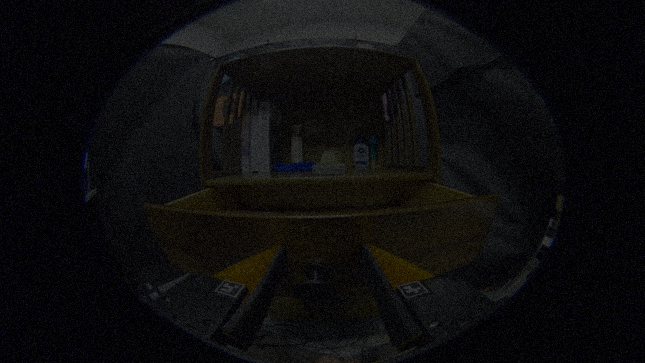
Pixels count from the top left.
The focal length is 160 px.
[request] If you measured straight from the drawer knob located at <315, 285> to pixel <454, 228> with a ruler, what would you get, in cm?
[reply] 17 cm.
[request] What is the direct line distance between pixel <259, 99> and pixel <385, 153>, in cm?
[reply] 61 cm.
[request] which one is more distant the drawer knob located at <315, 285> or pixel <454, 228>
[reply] Pixel <454, 228>.
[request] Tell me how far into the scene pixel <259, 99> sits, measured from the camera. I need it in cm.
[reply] 56 cm.
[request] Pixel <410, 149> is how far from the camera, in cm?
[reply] 45 cm.
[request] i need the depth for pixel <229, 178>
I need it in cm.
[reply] 33 cm.
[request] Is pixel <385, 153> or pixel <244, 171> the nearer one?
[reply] Pixel <244, 171>.
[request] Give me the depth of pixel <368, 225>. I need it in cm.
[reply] 14 cm.
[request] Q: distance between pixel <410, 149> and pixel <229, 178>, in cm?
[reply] 51 cm.
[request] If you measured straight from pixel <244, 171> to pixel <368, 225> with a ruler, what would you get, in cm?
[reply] 47 cm.
